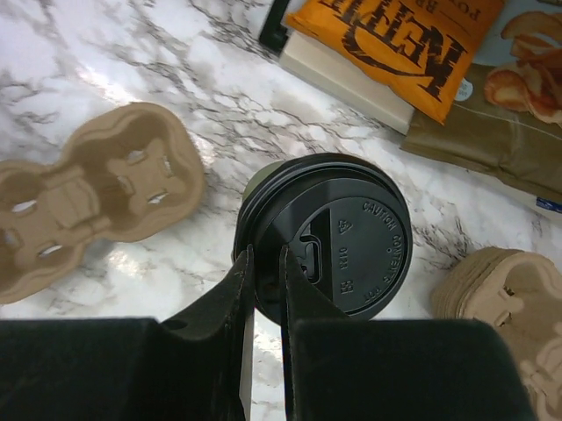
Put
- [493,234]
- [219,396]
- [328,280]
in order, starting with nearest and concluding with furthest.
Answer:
1. [219,396]
2. [328,280]
3. [493,234]

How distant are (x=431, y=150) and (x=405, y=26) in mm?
113

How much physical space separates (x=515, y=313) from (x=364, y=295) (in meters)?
0.271

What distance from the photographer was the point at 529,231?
39.2 cm

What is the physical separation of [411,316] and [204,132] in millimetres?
291

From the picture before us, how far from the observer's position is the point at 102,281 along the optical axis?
1.061 ft

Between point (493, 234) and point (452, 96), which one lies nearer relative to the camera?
point (452, 96)

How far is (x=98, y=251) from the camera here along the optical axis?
0.322 m

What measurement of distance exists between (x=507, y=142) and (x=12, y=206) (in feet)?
1.506

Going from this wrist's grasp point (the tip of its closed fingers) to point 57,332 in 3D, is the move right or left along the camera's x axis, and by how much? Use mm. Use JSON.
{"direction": "left", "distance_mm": 16}

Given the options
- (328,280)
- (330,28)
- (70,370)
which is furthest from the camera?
(330,28)

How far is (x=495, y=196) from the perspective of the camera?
0.385 m

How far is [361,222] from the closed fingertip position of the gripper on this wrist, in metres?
0.043

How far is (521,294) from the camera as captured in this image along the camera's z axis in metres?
0.331

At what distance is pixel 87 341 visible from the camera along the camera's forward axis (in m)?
0.033

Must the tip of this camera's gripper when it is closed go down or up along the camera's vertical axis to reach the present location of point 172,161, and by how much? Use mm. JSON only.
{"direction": "up", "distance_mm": 65}

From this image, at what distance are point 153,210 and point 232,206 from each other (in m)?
0.075

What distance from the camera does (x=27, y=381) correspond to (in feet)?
0.100

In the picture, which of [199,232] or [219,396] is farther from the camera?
[199,232]

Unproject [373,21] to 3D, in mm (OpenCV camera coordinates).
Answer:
(76, -160, 287)

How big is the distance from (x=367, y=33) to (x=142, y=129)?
20.9 cm

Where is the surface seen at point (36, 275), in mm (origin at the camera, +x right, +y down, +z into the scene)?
(-200, 51, 276)

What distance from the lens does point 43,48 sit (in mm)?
309

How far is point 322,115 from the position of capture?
1.152 ft

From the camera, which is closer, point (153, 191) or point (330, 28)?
point (330, 28)

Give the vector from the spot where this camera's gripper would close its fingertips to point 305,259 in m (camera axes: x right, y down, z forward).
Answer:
(0.016, 0.001, 0.001)

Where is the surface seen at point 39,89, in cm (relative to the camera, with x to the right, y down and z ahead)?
(-22.2, -11.2, 31.0)
